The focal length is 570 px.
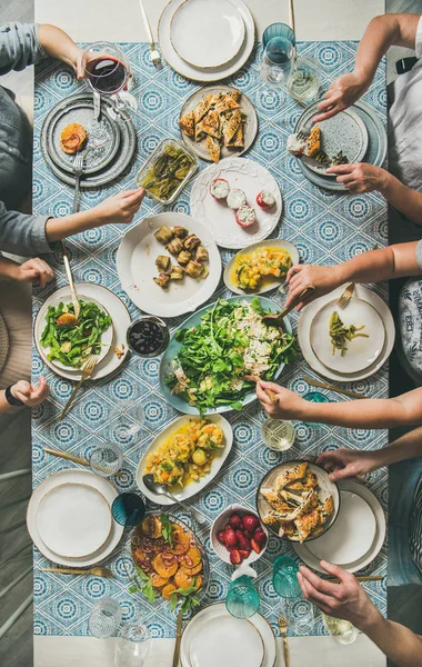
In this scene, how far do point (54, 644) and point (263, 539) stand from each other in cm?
91

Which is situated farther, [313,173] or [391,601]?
[391,601]

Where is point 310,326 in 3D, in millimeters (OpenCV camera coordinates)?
(377, -27, 2148)

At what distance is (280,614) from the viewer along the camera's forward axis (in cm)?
216

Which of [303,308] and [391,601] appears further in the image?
[391,601]

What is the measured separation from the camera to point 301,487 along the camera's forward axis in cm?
208

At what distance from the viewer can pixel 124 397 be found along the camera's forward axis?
7.26 ft

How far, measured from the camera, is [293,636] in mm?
2168

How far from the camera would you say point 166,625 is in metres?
2.18

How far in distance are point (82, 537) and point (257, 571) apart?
26.9 inches

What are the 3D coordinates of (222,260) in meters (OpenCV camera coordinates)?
(0.05, -0.29, 2.23)

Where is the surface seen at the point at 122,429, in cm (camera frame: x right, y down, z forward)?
(-34, 37, 218)

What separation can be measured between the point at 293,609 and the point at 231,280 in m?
1.28

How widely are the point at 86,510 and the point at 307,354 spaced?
105cm

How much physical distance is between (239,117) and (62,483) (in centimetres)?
156

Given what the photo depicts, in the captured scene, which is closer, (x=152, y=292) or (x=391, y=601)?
(x=152, y=292)

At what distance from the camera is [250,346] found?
212 cm

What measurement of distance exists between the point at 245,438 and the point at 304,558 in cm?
50

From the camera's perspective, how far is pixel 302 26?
2.21m

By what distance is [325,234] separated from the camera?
7.27 ft

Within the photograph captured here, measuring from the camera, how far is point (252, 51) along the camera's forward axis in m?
2.21
